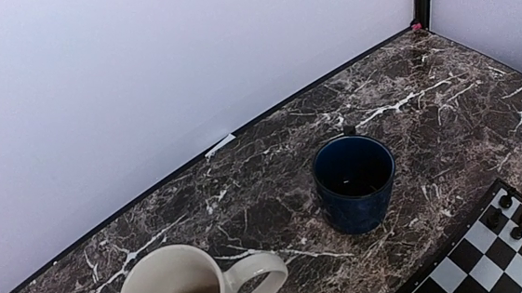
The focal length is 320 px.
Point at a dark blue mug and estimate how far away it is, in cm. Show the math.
Position in the image: (354, 166)
Edge pixels: (343, 233), (359, 134)
Apparent span = sqrt((359 - 343)^2 + (233 - 134)^2) = 100 px
Physical span: about 11.5 cm
Distance from the camera = focal length * physical span / apparent span = 320 * 11.5 / 100 = 36.8 cm
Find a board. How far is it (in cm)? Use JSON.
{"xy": [481, 282], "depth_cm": 26.9}
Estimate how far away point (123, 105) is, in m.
0.417
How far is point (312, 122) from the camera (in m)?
0.507
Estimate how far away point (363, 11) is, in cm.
56.6
